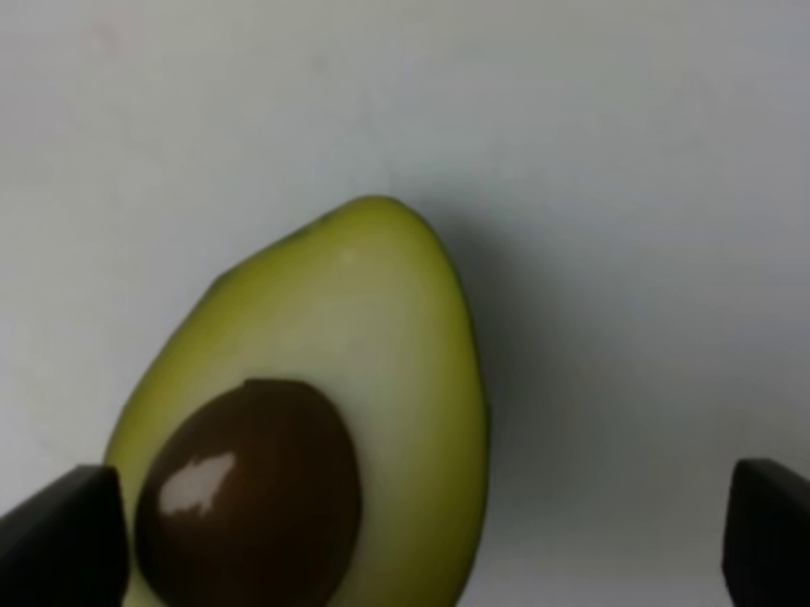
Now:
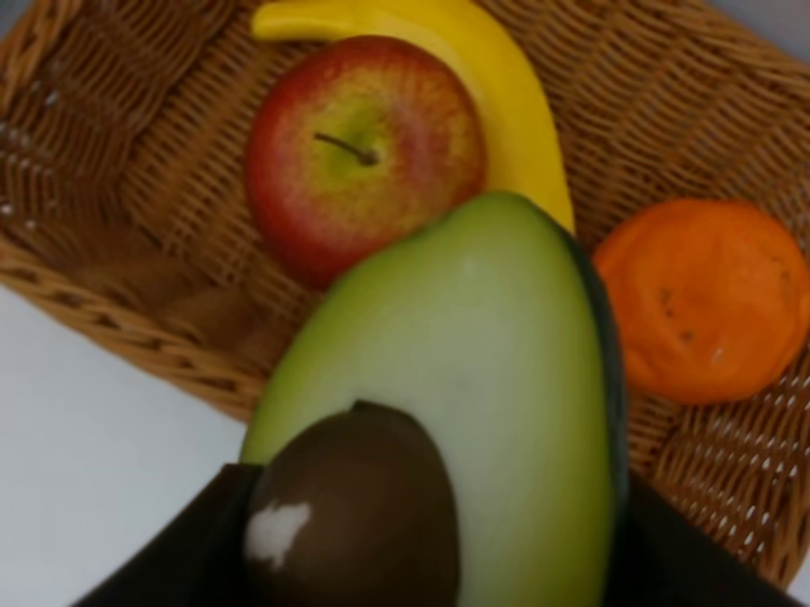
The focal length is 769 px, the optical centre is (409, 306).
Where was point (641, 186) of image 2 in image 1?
out of view
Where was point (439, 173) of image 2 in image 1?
out of view
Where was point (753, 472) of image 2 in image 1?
out of view
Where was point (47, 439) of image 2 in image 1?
out of view
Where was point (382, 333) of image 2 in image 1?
moved
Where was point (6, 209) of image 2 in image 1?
out of view
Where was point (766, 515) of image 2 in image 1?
out of view
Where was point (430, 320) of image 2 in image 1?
moved
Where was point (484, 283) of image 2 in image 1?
moved
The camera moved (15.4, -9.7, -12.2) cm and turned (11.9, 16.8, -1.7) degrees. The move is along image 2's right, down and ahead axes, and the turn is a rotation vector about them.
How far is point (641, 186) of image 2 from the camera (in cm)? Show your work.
Match in image 1: out of view, so can't triangulate
Depth ≈ 30.7 cm
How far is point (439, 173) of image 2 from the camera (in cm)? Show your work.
Match in image 1: out of view, so can't triangulate
Depth ≈ 22.6 cm
